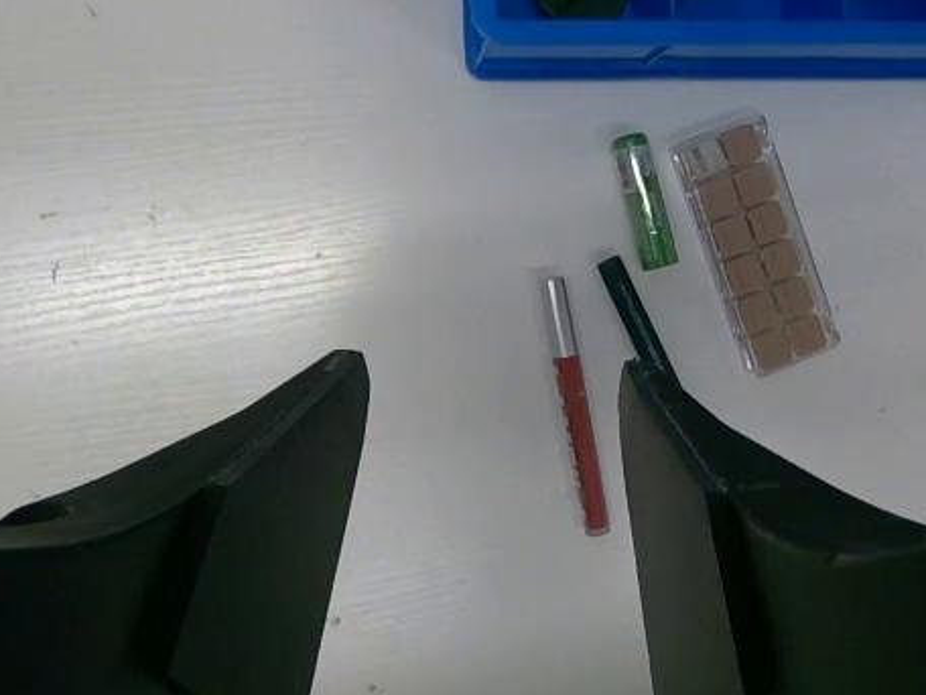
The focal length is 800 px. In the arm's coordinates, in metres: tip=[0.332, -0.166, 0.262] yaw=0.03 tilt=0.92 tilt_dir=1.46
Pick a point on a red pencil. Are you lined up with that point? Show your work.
Red pencil: at (575, 429)
Where the gripper would land if it went straight down: (416, 330)
Offset right in the picture: about 0.079 m
Offset up in the picture: about -0.049 m
Picture right, in the arm's axes = (cos(yaw), sin(yaw)) = (cos(0.03), sin(0.03)) = (1.000, 0.030)
Picture up, in the arm's axes = (-sin(yaw), cos(yaw)) = (-0.030, 1.000)
Move = offset right * picture right + offset up * picture up = 0.079 * (1.000, 0.030) + (-0.049) * (-0.030, 1.000) = (0.080, -0.047) m
Target = tip + move = (0.332, -0.166) + (0.080, -0.047) = (0.412, -0.213) m
Length of the move = sqrt(0.080^2 + (-0.047)^2) = 0.093 m
Lined up (within 0.02 m)? 0.093 >= 0.02, so no
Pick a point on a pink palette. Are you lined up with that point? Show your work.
Pink palette: at (758, 246)
Where the gripper would land if it went straight down: (416, 330)
Offset right in the picture: about 0.174 m
Offset up in the picture: about 0.044 m
Picture right, in the arm's axes = (cos(yaw), sin(yaw)) = (cos(0.03), sin(0.03)) = (1.000, 0.030)
Picture up, in the arm's axes = (-sin(yaw), cos(yaw)) = (-0.030, 1.000)
Move = offset right * picture right + offset up * picture up = 0.174 * (1.000, 0.030) + 0.044 * (-0.030, 1.000) = (0.173, 0.049) m
Target = tip + move = (0.332, -0.166) + (0.173, 0.049) = (0.505, -0.117) m
Length of the move = sqrt(0.173^2 + 0.049^2) = 0.180 m
Lined up (within 0.02 m)? 0.180 >= 0.02, so no
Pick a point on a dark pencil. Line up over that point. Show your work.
Dark pencil: at (636, 322)
Where the gripper would land if it went straight down: (416, 330)
Offset right in the picture: about 0.109 m
Offset up in the picture: about 0.005 m
Picture right, in the arm's axes = (cos(yaw), sin(yaw)) = (cos(0.03), sin(0.03)) = (1.000, 0.030)
Picture up, in the arm's axes = (-sin(yaw), cos(yaw)) = (-0.030, 1.000)
Move = offset right * picture right + offset up * picture up = 0.109 * (1.000, 0.030) + 0.005 * (-0.030, 1.000) = (0.109, 0.008) m
Target = tip + move = (0.332, -0.166) + (0.109, 0.008) = (0.441, -0.158) m
Length of the move = sqrt(0.109^2 + 0.008^2) = 0.109 m
Lined up before the move (within 0.02 m)? 0.109 >= 0.02, so no
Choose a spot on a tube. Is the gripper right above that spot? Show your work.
Tube: at (642, 202)
Where the gripper would land if it went straight down: (416, 330)
Offset right in the picture: about 0.110 m
Offset up in the picture: about 0.065 m
Picture right, in the arm's axes = (cos(yaw), sin(yaw)) = (cos(0.03), sin(0.03)) = (1.000, 0.030)
Picture up, in the arm's axes = (-sin(yaw), cos(yaw)) = (-0.030, 1.000)
Move = offset right * picture right + offset up * picture up = 0.110 * (1.000, 0.030) + 0.065 * (-0.030, 1.000) = (0.108, 0.068) m
Target = tip + move = (0.332, -0.166) + (0.108, 0.068) = (0.440, -0.098) m
Length of the move = sqrt(0.108^2 + 0.068^2) = 0.128 m
Lined up (within 0.02 m)? 0.128 >= 0.02, so no
